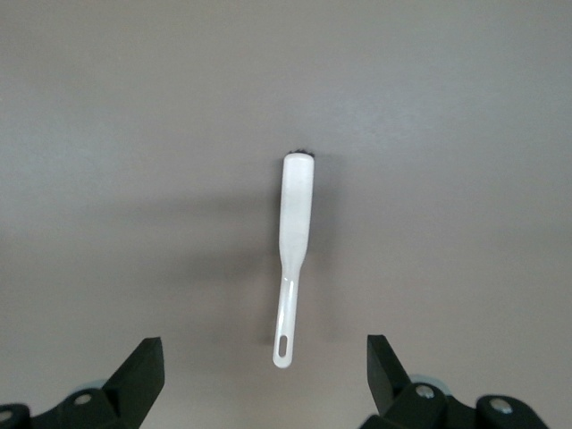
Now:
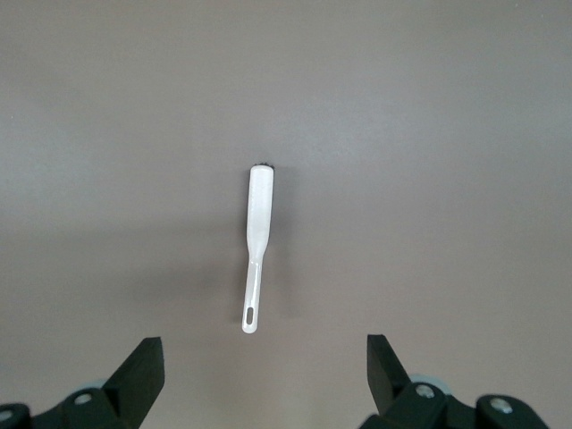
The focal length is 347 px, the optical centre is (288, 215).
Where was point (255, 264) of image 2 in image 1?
[289, 282]
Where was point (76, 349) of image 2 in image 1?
[85, 368]
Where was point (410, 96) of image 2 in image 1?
[501, 55]
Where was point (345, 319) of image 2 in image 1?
[402, 346]
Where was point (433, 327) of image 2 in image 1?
[518, 360]
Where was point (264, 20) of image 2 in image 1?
out of view
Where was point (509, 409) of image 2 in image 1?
on the gripper
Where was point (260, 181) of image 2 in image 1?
[296, 175]
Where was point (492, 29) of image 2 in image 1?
out of view
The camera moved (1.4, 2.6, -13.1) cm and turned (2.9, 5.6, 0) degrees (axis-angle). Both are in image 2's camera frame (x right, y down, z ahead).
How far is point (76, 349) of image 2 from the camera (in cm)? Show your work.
Match in image 1: (85, 368)
Lens distortion: small
With the camera's turn undone = (85, 368) rotated by (-2.9, -5.6, 0) degrees = (31, 401)
Parallax in y = 401 - 349 = 52 px
Pixels from centre = 401 - 215 = 186 px
Depth = (focal length * move down - pixels from centre * move ahead) / parallax = (347 * 2.6 - 186 * (-13.1)) / 52 = (902.2 - (-2436.6)) / 52 = 3338.8 / 52 = 64.2 cm
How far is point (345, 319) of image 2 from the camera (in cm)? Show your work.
Match in image 1: (402, 346)
Lens distortion: small
With the camera's turn undone = (402, 346) rotated by (-2.9, -5.6, 0) degrees = (367, 363)
Parallax in y = 363 - 319 = 44 px
Pixels from centre = 363 - 215 = 148 px
Depth = (focal length * move down - pixels from centre * move ahead) / parallax = (347 * 2.6 - 148 * (-13.1)) / 44 = (902.2 - (-1938.8)) / 44 = 2841 / 44 = 64.6 cm
